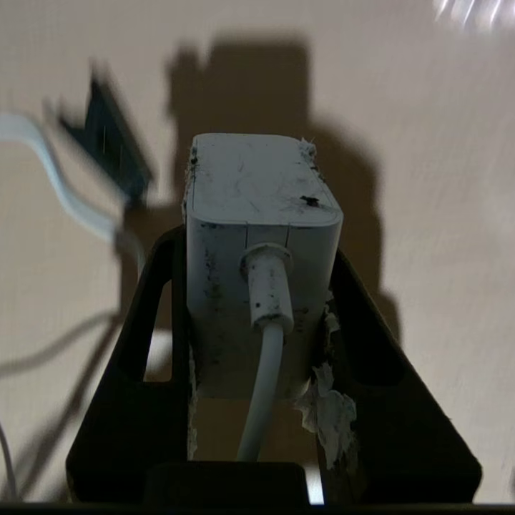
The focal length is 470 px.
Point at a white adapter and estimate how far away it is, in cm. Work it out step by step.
Pixel: (262, 206)
Edges: (187, 266), (332, 266)
Span in pixels = 332 - 187 = 145 px
Actual span ≈ 2.9 cm
Distance from the camera = focal length · actual span / span in pixels = 470 · 2.9 / 145 = 9.4 cm
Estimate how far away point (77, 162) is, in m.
0.219
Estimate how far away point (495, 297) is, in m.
0.207
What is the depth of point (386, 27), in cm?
21.3
